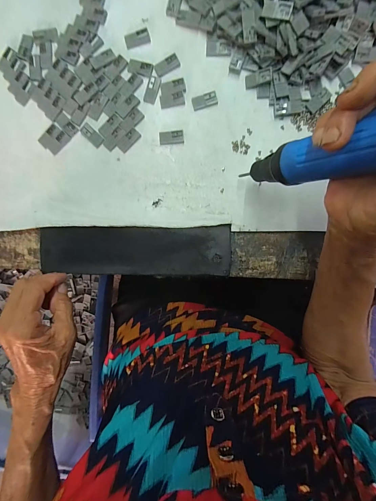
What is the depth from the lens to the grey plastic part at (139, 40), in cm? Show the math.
Edges: (125, 42), (149, 34)
Real size across the line of sight: about 2.9 cm
Size in pixels = sqrt((149 - 125)^2 + (42 - 34)^2) = 25 px
Focal length: about 260 px
Depth = focal length * real size / size in pixels = 260 * 2.9 / 25 = 30.2 cm
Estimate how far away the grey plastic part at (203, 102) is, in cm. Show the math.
Edges: (192, 105), (217, 97)
Real size across the line of sight: about 2.9 cm
Size in pixels = sqrt((217 - 192)^2 + (105 - 97)^2) = 26 px
Depth = focal length * real size / size in pixels = 260 * 2.9 / 26 = 29.0 cm
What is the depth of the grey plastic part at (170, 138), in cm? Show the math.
Edges: (159, 138), (184, 136)
Real size across the line of sight: about 2.8 cm
Size in pixels = sqrt((184 - 159)^2 + (138 - 136)^2) = 25 px
Depth = focal length * real size / size in pixels = 260 * 2.8 / 25 = 29.1 cm
